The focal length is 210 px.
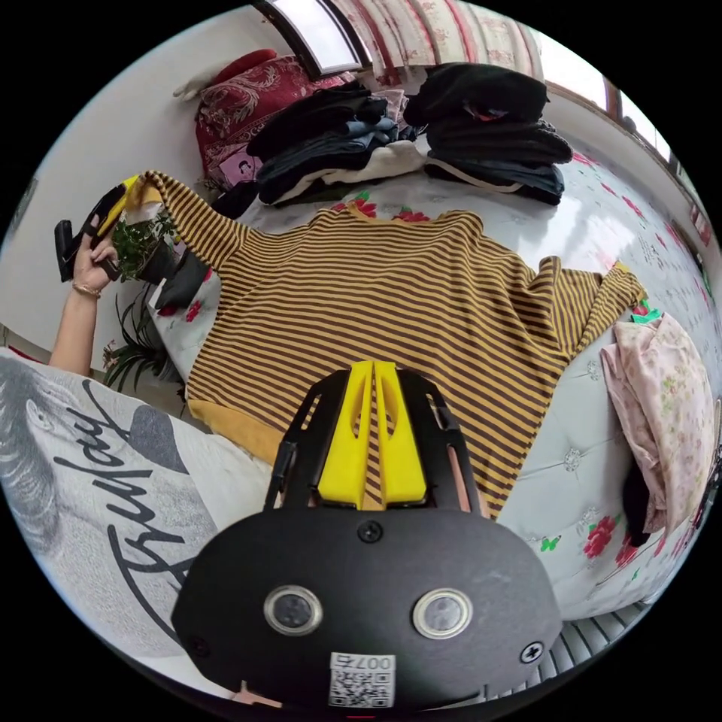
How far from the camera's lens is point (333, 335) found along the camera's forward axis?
0.324m

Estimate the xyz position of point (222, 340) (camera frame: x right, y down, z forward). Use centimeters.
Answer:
(-29.9, -6.0, 40.0)

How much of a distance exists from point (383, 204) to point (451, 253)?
0.240 meters

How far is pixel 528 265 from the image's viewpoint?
26.6cm

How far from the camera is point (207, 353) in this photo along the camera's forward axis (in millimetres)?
402

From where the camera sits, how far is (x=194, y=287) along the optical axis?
52.9cm

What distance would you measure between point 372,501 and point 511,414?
204 millimetres

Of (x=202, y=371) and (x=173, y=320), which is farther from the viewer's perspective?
(x=173, y=320)

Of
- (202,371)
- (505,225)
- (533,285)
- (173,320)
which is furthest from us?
(173,320)

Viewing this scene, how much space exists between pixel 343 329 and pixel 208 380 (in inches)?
12.21

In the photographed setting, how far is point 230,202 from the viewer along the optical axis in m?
0.628

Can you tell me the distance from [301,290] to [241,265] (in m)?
0.211

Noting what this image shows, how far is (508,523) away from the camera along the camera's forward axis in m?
0.181

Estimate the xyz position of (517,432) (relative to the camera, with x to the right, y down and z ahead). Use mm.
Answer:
(196, 80, 210)

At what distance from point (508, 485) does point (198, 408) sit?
55.7 cm

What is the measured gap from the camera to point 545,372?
0.701 feet

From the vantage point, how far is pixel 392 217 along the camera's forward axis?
380 millimetres

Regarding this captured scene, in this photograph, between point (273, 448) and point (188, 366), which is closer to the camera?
point (273, 448)

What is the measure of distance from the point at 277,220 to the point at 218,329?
1.225 ft

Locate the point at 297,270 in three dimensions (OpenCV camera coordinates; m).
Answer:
(-0.125, -0.197, 0.389)

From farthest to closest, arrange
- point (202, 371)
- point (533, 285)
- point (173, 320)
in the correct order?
point (173, 320) > point (202, 371) > point (533, 285)

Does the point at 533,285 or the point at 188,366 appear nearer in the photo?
the point at 533,285

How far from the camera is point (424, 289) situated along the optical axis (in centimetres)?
29.8
